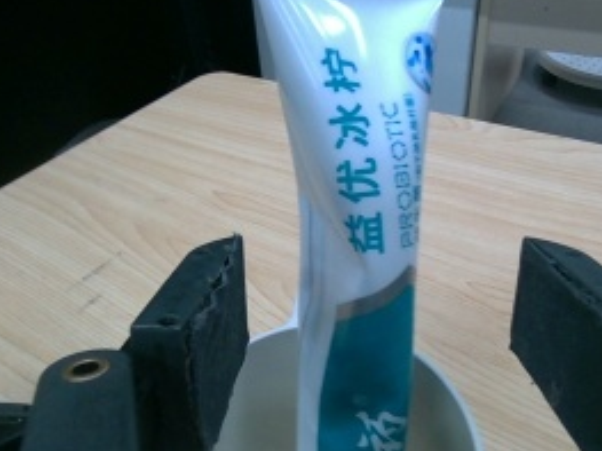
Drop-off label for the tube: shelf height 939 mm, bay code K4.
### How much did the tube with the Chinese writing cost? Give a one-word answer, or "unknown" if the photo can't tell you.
Unknown

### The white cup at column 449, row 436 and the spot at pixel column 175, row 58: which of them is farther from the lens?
The spot at pixel column 175, row 58

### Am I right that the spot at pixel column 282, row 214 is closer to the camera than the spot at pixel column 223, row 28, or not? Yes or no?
Yes

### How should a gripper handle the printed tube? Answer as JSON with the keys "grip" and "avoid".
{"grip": "hold it gently from both sides", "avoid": "squeezing hard enough to push out the contents"}

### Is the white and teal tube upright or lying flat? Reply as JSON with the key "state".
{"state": "upright"}

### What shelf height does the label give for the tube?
939 mm

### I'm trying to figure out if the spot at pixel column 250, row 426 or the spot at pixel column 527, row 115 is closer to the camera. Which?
The spot at pixel column 250, row 426

